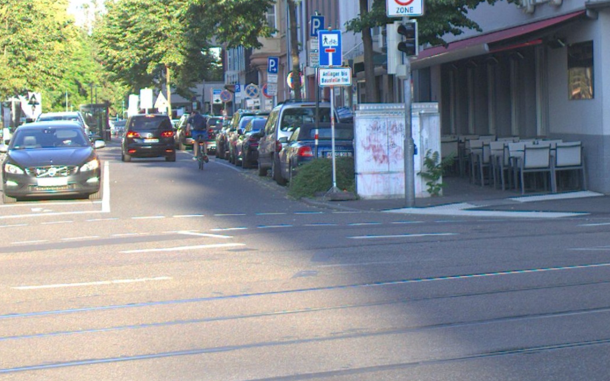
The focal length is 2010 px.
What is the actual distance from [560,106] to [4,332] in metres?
27.0

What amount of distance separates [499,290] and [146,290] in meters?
2.91

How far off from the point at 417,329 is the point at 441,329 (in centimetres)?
16

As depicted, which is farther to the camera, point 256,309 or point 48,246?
point 48,246

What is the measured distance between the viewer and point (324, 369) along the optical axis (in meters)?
11.5

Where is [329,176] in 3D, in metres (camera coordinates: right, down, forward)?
(0.45, -0.25, 36.46)

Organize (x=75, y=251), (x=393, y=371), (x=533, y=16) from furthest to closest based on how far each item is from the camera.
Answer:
(x=533, y=16)
(x=75, y=251)
(x=393, y=371)

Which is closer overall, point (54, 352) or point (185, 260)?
point (54, 352)

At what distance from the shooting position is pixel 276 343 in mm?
12831

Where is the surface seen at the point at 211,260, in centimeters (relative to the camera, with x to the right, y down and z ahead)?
(-94, 70, 2018)

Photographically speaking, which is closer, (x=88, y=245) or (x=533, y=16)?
(x=88, y=245)

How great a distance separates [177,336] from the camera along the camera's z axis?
43.2ft

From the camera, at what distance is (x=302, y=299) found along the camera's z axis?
1568cm

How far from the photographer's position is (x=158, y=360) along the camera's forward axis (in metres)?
12.0

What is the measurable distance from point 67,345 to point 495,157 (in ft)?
91.7

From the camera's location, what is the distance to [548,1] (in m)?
38.7

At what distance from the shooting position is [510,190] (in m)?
36.3

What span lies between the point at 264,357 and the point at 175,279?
5790 mm

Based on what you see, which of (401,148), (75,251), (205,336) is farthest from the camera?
(401,148)

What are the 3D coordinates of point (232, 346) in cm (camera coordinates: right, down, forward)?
(-46, 99, 1281)

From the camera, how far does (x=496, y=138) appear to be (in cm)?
4025

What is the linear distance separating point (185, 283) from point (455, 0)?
64.3ft

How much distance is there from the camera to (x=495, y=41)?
3867 cm
